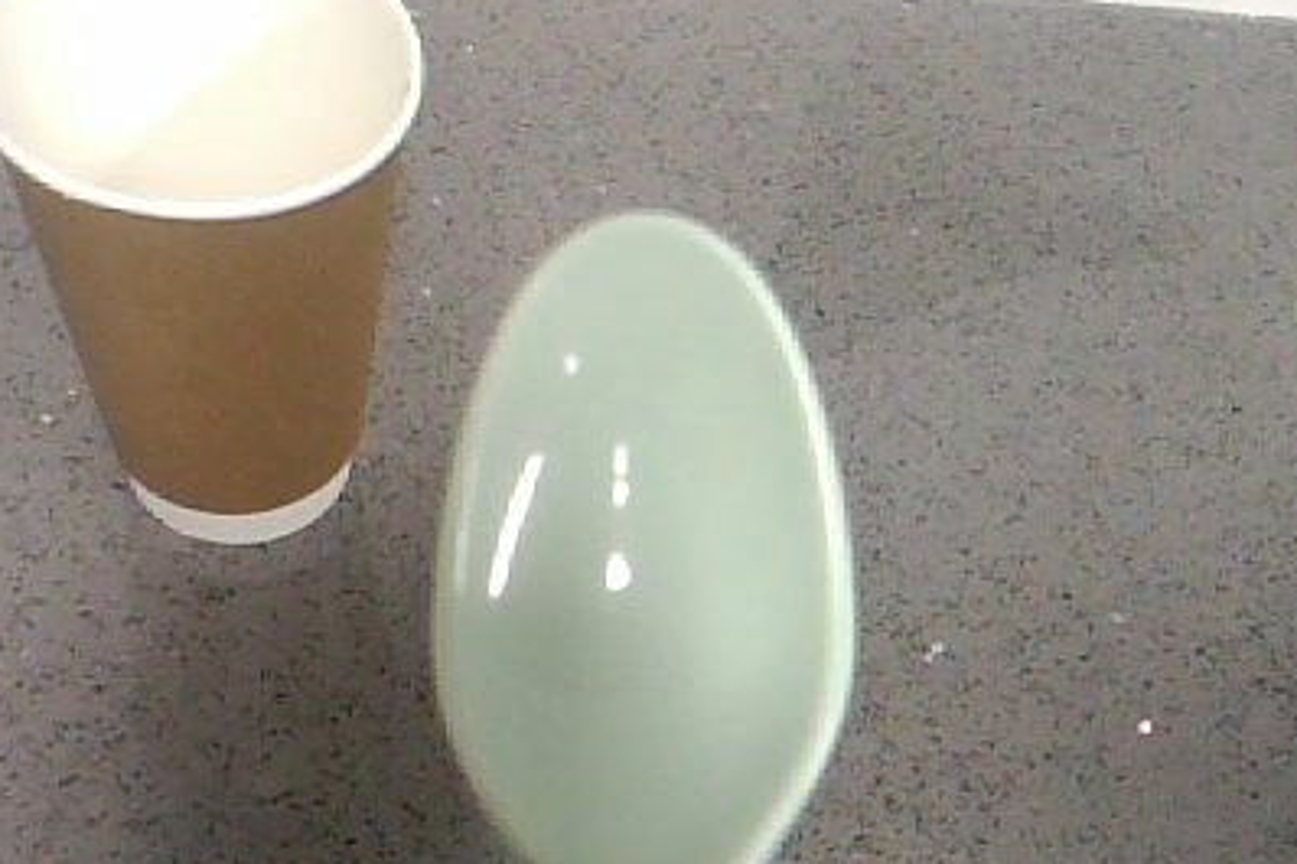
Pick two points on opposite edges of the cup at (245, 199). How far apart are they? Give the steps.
Real size ≈ 8.0 cm
Edge pixels: (54, 281), (405, 132)
Size in the image = √((405 − 54)² + (281 − 132)²) = 381 px
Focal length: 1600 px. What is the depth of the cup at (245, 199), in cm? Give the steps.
Distance = focal length × real size / size in the image = 1600 × 8.0 / 381 = 33.6 cm
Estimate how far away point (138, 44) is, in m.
0.350
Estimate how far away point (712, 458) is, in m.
0.127
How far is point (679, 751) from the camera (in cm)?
12.1
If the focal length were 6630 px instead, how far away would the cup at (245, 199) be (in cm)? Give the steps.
Distance = focal length × real size / size in the image = 6630 × 8.0 / 381 = 139.2 cm
